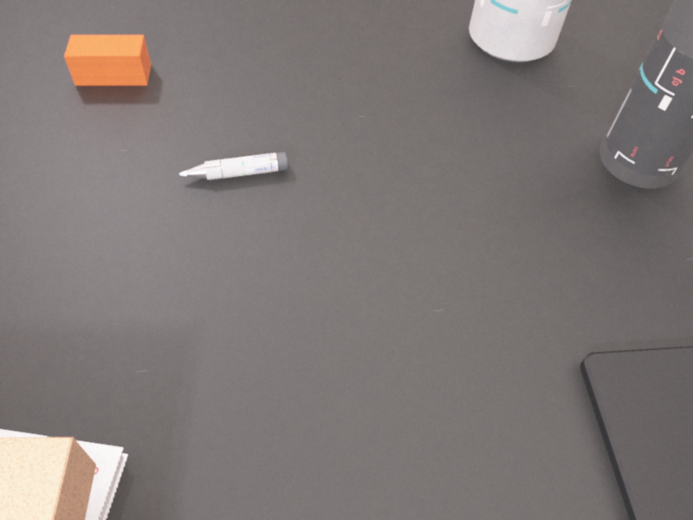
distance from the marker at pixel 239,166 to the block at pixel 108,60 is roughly 164 mm
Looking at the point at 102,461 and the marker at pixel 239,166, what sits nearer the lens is the point at 102,461.
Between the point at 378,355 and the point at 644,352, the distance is 180 mm.
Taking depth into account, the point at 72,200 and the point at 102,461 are 221 mm apart.
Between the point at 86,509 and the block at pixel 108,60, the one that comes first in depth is the point at 86,509.
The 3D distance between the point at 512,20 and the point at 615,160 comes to 163 mm.
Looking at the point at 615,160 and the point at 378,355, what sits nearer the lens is the point at 378,355.
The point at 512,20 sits 586 mm from the camera.
